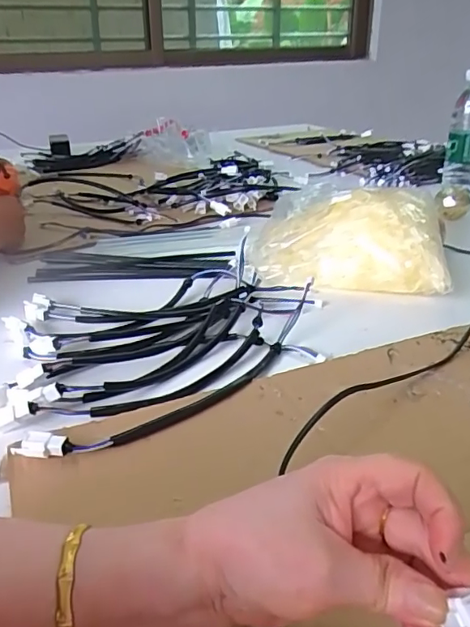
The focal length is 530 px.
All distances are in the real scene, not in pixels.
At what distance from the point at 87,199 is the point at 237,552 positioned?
2.888 feet

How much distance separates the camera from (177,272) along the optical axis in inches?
27.40

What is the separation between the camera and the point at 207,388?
466mm

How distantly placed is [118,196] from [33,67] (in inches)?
54.64

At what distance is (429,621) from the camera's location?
0.226 m

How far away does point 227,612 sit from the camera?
24.4 centimetres

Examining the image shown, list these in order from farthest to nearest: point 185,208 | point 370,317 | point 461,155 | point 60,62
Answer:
point 60,62 → point 461,155 → point 185,208 → point 370,317

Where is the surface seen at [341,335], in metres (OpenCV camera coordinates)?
(0.111, 0.022, 0.561)

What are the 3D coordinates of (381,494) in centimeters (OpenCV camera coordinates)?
(6.4, 7.9, 24.4)

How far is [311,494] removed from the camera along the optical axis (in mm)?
243

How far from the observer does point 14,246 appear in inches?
30.38

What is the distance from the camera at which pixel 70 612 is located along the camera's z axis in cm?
23.3

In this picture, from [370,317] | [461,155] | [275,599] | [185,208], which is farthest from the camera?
[461,155]

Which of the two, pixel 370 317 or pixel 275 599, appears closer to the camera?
pixel 275 599

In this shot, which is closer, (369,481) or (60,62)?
(369,481)

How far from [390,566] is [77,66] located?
223.1cm

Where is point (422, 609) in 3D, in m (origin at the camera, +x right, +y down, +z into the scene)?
(0.075, 0.118, 0.226)

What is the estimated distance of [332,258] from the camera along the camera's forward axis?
0.649 meters

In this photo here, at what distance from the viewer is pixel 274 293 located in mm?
617

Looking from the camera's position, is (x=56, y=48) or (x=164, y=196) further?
(x=56, y=48)

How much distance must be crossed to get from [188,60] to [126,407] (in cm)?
234.7

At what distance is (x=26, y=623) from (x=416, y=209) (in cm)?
59.5

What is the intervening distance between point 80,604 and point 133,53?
7.430 feet
